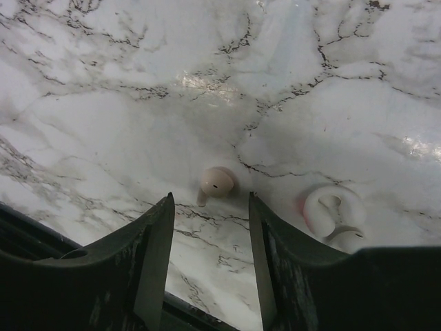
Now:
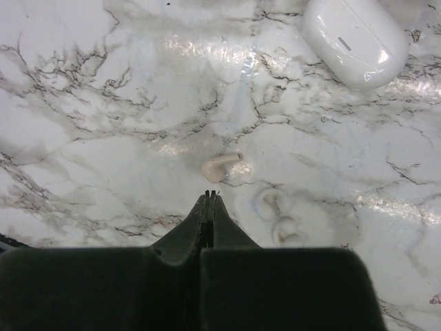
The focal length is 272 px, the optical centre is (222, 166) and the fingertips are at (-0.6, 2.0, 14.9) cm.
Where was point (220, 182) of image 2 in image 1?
[250, 168]
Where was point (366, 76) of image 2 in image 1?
out of view
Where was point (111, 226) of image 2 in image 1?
[108, 207]
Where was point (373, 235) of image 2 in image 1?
out of view
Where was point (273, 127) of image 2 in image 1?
[350, 86]
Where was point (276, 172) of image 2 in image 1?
[344, 162]
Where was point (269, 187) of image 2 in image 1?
[329, 184]
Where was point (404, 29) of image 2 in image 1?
out of view
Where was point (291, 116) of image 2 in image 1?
[390, 66]
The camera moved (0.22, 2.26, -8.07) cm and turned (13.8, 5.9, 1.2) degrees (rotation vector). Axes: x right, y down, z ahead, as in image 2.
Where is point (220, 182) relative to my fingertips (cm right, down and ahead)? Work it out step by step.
Same point in image 1: (250, 168)
Lens distortion: small
With the camera's turn undone = (250, 168) rotated by (-13.8, -5.9, -1.2) degrees = (223, 234)
Parallax in y = 234 - 182 = 52 px
Pixels from centre = 234 - 166 = 68 px
Depth = (focal length * move down - pixels from centre * move ahead) / parallax = (272 * 2.26 - 68 * (-8.07)) / 52 = (614.72 - (-548.76)) / 52 = 1163.48 / 52 = 22.4 cm
Right of the camera = (x - centre x) * depth / focal length = (220 - 222) * 22.4 / 272 = -0.2 cm
Down from the camera = (y - centre y) * depth / focal length = (182 - 166) * 22.4 / 272 = 1.3 cm
Offset = (right, down, depth) - fingertips = (-0.2, 1.3, 22.4) - (-0.6, 2.0, 14.9) = (0.4, -0.7, 7.5) cm
Is that point where the fingertips would close? no
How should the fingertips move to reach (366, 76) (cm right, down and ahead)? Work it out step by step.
Same point in image 1: out of view, so can't triangulate
Depth by eye ~ 15.4 cm
Right of the camera ~ 8.3 cm
Down from the camera ~ -5.2 cm
Offset = (right, down, depth) - fingertips = (8.3, -5.2, 15.4) - (-0.6, 2.0, 14.9) = (8.9, -7.2, 0.5) cm
Is that point where the fingertips would close? no
